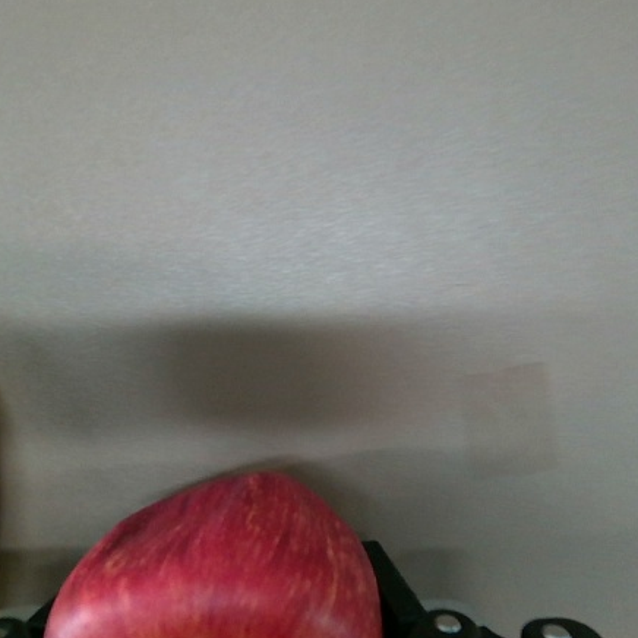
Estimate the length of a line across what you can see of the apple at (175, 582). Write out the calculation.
Real span ≈ 5.7 cm
Opposite edges: (65, 582), (375, 582)
Span in the image = 375 - 65 = 310 px
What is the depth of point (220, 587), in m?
0.09
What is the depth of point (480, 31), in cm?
14.2
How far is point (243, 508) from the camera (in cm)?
11.0
